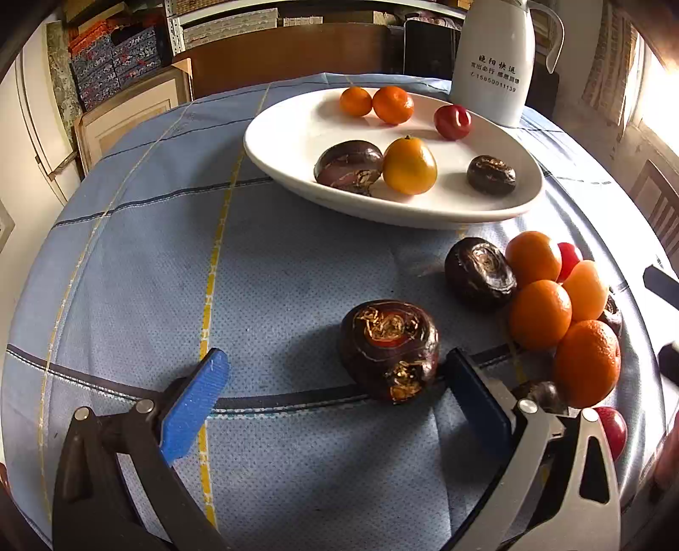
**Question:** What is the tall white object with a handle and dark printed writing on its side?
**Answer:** It is a jug or pitcher.

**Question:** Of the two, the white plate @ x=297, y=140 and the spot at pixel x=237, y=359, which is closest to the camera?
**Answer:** The spot at pixel x=237, y=359.

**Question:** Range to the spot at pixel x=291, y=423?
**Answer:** Maybe 9.7 centimeters.

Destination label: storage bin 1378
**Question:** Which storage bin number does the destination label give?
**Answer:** The label gives storage bin 1378.

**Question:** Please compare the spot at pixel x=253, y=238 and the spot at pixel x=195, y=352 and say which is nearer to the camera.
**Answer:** Closer: the spot at pixel x=195, y=352

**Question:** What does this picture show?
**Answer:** A gripper is reaching over a cloth-covered surface toward a dark, round item, with assorted produce nearby.

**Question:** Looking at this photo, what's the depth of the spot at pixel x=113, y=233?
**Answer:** It's roughly 16.7 centimeters from the lens.

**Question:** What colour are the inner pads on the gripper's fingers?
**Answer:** Blue

